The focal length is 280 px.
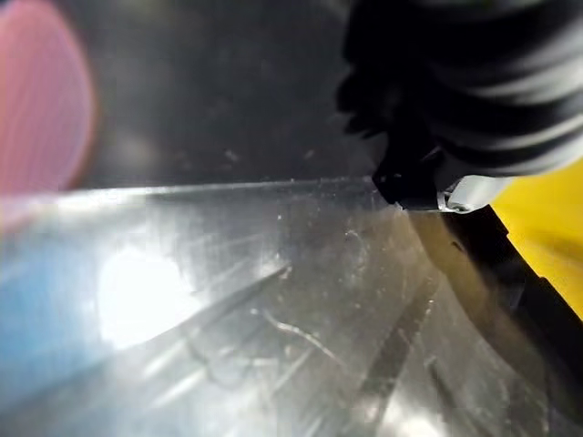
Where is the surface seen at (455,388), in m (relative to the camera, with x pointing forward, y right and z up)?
(0.077, 0.043, -0.041)

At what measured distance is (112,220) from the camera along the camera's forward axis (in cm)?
6.2

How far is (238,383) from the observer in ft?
0.242

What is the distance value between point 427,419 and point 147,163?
0.093m

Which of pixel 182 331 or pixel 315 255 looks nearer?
pixel 182 331

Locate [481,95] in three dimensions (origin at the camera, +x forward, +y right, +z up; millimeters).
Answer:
(65, 42, 32)

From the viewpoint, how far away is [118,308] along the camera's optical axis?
0.060 meters

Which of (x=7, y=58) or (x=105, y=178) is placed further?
(x=105, y=178)

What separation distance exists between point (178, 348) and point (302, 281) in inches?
1.52

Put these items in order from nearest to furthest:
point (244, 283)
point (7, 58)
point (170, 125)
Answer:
point (7, 58), point (170, 125), point (244, 283)

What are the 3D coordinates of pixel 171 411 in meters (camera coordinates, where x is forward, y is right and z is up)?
(0.062, -0.027, -0.039)

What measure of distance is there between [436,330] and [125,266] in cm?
8.2

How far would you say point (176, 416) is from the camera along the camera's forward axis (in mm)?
63

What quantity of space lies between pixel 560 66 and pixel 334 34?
4.3 centimetres

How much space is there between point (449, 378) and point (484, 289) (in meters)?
0.044

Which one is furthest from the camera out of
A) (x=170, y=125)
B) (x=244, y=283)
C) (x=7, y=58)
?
(x=244, y=283)

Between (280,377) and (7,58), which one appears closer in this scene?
(7,58)

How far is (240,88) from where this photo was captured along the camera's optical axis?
0.057 metres

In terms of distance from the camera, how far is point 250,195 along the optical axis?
0.088m

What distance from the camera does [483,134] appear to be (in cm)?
7.2

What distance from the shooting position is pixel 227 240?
0.080 metres

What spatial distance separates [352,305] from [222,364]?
1.46 inches

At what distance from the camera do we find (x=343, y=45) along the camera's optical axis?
0.062 metres
